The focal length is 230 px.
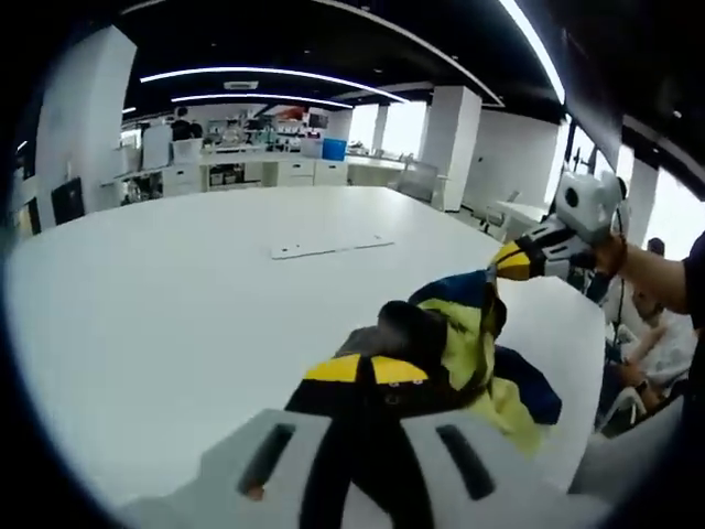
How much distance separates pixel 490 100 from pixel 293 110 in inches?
204.86

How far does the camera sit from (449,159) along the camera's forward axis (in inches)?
152.16

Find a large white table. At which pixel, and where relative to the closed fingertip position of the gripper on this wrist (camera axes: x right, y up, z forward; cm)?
(165, 298), offset (-30.2, -1.0, 13.6)

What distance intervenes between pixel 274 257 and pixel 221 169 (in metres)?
4.718

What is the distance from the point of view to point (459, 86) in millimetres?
3248

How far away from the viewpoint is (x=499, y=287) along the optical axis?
1.495ft

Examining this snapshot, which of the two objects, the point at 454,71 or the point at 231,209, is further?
the point at 454,71

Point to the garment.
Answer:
(474,342)

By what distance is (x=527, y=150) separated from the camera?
3473 mm

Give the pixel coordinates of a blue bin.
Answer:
(334,149)

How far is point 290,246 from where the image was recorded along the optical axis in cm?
47.2

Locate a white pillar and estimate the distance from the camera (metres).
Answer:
(454, 143), 3.715 metres

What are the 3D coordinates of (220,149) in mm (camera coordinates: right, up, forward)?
(-2806, 2170, 3604)

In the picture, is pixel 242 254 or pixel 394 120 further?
pixel 394 120

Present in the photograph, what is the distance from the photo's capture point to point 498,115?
3.755 meters

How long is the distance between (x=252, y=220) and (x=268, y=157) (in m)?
2.109

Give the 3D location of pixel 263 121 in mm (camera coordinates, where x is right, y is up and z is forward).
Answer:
(-2530, 3513, 4816)

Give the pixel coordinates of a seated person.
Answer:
(649,331)

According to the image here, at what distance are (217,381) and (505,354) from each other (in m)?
0.334

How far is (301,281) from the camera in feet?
1.218

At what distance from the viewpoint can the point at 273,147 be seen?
4.876 metres

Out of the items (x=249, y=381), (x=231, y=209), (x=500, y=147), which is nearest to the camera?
(x=249, y=381)
